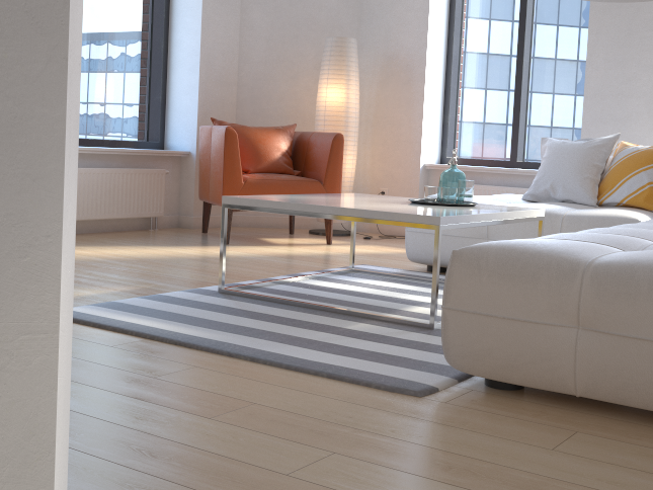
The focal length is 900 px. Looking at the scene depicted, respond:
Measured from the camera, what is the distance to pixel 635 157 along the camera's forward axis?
199 inches

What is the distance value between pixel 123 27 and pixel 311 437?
17.6 ft

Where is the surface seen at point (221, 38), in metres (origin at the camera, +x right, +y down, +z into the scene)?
(-0.83, -1.63, 7.06)

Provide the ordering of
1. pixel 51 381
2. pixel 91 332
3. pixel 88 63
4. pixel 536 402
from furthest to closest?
pixel 88 63, pixel 91 332, pixel 536 402, pixel 51 381

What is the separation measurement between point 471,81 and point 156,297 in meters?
4.30

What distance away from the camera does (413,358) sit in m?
2.93

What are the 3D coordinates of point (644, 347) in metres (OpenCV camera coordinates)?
(0.82, 0.27, 2.30)

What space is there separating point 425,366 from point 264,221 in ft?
15.4

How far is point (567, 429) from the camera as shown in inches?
90.0

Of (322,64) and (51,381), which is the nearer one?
(51,381)

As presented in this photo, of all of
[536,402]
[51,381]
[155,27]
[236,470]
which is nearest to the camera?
[51,381]

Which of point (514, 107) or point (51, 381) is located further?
point (514, 107)

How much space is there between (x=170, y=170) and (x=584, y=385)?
16.5 feet

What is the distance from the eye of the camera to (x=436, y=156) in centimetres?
737

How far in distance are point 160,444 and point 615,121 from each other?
5019mm

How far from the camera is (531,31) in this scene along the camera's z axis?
7.02m

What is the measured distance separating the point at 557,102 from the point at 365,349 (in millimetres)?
4506

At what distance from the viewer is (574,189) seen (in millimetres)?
5187

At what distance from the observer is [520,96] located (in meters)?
6.99

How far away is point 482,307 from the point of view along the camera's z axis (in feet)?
8.36

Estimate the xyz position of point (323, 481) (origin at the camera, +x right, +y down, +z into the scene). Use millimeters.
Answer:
(-6, 484, 1863)

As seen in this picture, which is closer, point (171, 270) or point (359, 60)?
point (171, 270)

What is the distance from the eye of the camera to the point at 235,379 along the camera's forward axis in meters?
2.63
